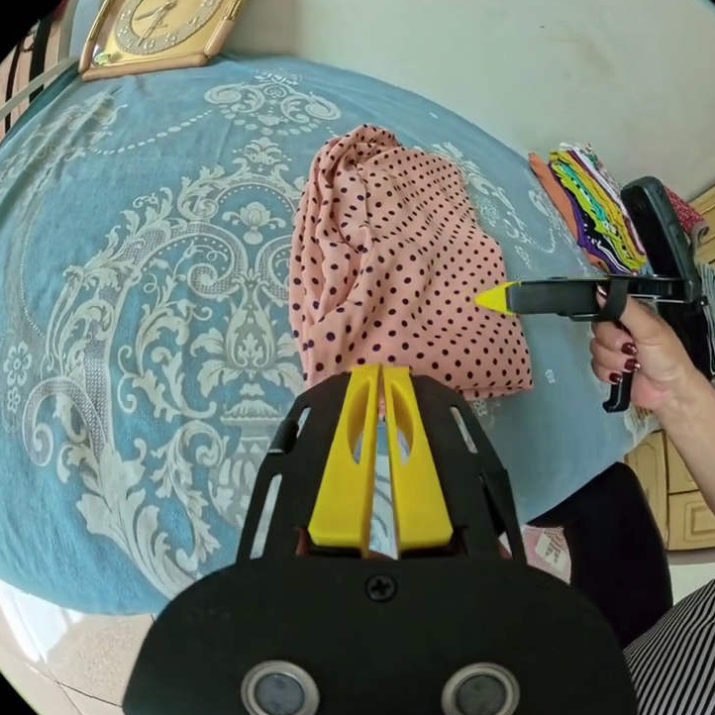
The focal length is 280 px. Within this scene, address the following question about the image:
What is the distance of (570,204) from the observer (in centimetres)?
68.3

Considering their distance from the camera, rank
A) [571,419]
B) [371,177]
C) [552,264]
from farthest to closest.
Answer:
1. [552,264]
2. [571,419]
3. [371,177]

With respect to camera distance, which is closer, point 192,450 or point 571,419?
point 192,450

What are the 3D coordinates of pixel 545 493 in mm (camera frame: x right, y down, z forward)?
(249, 179, 289)

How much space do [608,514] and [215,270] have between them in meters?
0.711

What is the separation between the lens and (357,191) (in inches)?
11.53

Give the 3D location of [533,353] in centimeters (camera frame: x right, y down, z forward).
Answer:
(26.5, -1.1, 36.9)

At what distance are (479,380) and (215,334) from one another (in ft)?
0.834

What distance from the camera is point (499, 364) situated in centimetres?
28.2

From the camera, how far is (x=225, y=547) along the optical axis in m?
0.159

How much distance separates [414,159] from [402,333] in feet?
0.990

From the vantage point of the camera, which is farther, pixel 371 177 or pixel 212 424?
pixel 371 177

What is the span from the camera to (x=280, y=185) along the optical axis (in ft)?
1.022

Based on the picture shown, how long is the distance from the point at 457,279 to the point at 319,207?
18.1 cm

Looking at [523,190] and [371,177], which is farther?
[523,190]

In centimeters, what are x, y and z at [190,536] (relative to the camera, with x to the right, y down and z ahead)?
(-12.3, 12.4, 15.3)

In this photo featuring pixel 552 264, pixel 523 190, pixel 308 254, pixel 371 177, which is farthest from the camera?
pixel 523 190

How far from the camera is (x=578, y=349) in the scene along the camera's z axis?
1.449ft

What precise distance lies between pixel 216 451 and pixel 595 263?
1082 mm

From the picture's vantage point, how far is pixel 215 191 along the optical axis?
0.275 m

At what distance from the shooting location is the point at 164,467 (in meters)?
0.169

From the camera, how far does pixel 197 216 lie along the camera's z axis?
0.836 feet

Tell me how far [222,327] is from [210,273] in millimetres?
59
